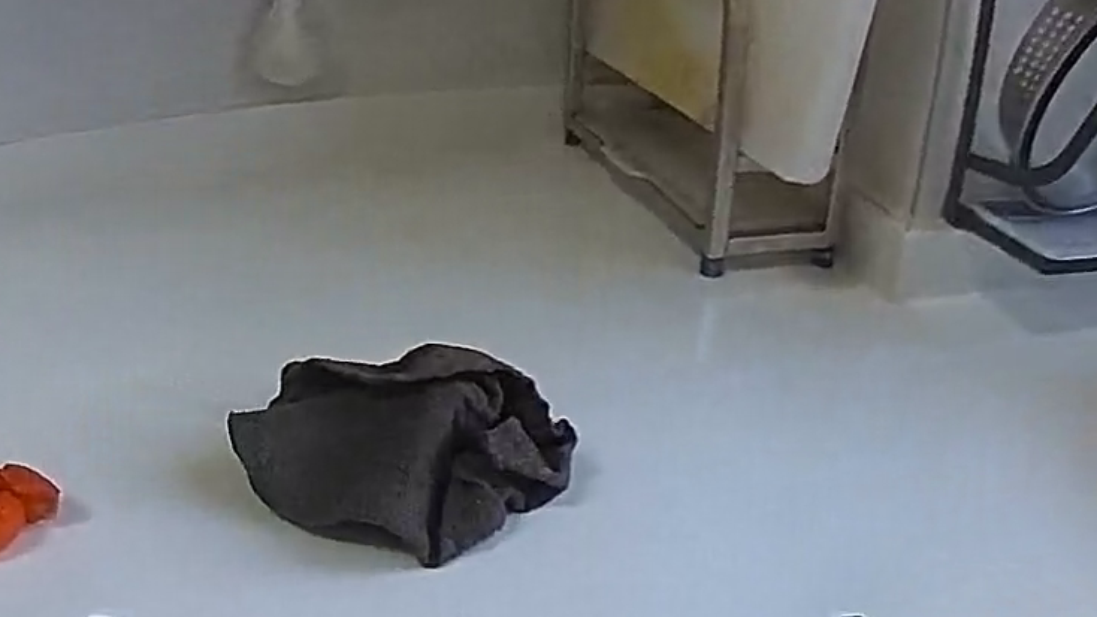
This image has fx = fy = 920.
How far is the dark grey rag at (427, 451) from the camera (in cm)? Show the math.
Real size ≈ 10.2 cm
Opposite edges: (272, 404), (561, 492)
Size in pixels = √((561 - 272)² + (492 - 404)²) = 302 px
Depth = focal length · real size / size in pixels = 920 · 10.2 / 302 = 31.1 cm
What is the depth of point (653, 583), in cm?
28.2
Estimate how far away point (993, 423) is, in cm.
35.2
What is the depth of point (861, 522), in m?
0.303
